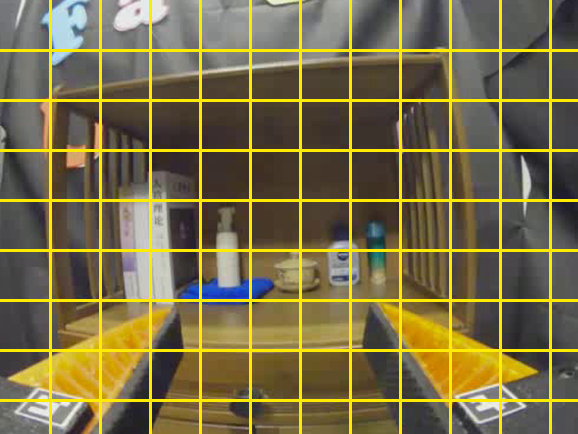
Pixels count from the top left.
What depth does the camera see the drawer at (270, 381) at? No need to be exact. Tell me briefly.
Close to 44 cm.
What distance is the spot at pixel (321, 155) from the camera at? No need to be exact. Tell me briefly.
Maybe 77 cm.
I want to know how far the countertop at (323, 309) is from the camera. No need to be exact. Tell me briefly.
About 62 cm.
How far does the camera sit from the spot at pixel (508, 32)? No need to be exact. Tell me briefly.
It's roughly 83 cm from the lens.
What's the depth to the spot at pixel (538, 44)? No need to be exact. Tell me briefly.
Maybe 73 cm.
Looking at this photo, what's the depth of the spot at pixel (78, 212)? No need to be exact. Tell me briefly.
Roughly 105 cm from the viewpoint.
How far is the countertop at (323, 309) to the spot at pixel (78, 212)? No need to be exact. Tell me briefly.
Around 85 cm.
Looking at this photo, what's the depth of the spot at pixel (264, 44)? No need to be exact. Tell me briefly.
107 cm.
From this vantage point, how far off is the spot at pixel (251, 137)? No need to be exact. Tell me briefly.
Estimated at 77 cm.
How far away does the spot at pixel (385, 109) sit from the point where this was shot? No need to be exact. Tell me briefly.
Close to 64 cm.
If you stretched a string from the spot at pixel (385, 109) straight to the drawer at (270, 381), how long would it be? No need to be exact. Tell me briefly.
54 cm
